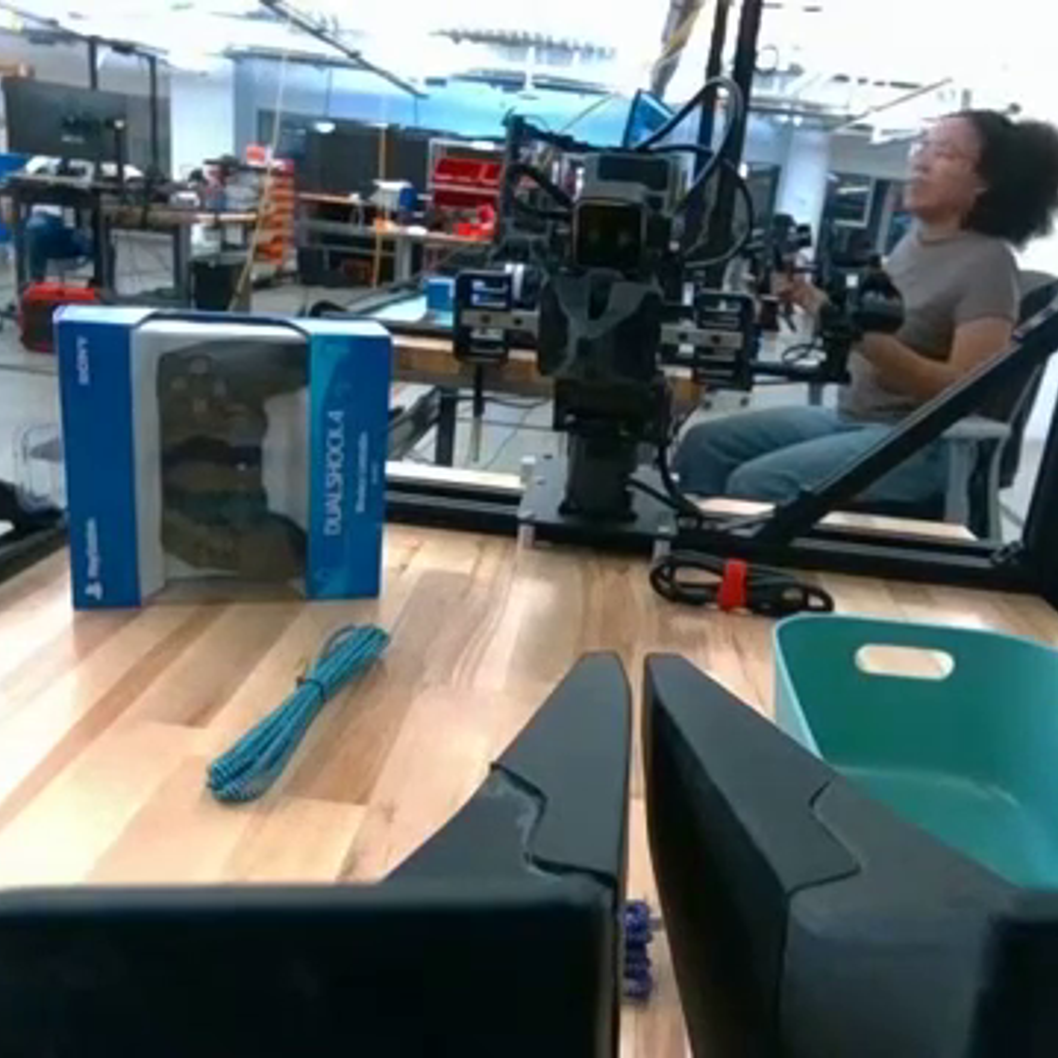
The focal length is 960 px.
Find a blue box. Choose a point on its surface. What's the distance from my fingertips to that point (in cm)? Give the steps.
Where the fingertips would meet: pixel (659, 702), depth ≈ 11.0 cm
Blue box: pixel (221, 407), depth ≈ 55.0 cm
Ahead = object depth − fingertip depth = 55.0 − 11.0 = 44.0 cm
Right of the fingertips ≈ -21.2 cm
Down from the fingertips ≈ -9.4 cm
Total distance = √(ahead² + right² + down²) = √(44.0² + (-21.2)² + (-9.4)²) = 49.7 cm
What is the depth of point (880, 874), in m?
0.06
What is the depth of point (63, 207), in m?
4.54
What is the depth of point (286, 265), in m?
4.68
